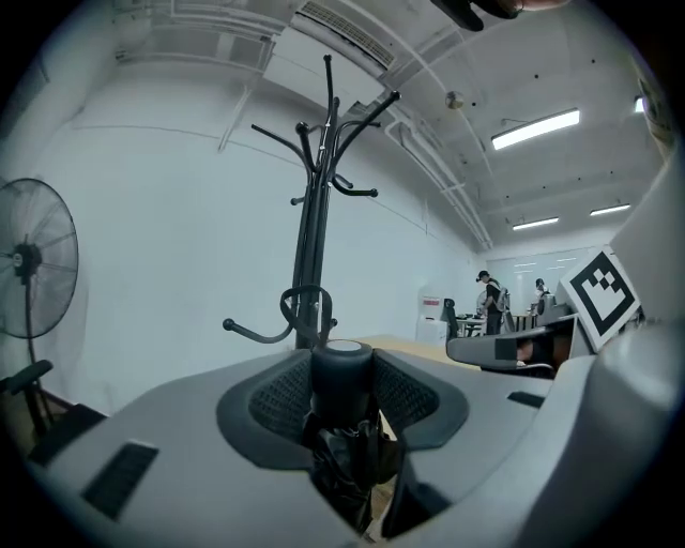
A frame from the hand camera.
<question>Which is nearer in depth, the black folded umbrella at (344, 375) or the coat stand at (313, 230)? Reply in plain English.</question>
<answer>Of the black folded umbrella at (344, 375) and the coat stand at (313, 230), the one in front from the camera's view is the black folded umbrella.</answer>
<question>The point at (375, 141) — depth? Reply in plain English.</question>
<answer>Looking through the camera, the point at (375, 141) is about 1.84 m away.</answer>
<question>Could you estimate how far the point at (358, 223) is from the camera? Reply in plain English.</question>
<answer>The point at (358, 223) lies at roughly 1.53 m from the camera.</answer>
<question>Quick one: the point at (422, 306) or the point at (224, 259), which is farther out from the camera? Reply in plain English.</question>
<answer>As for the point at (224, 259) and the point at (422, 306), the farther away is the point at (422, 306).</answer>
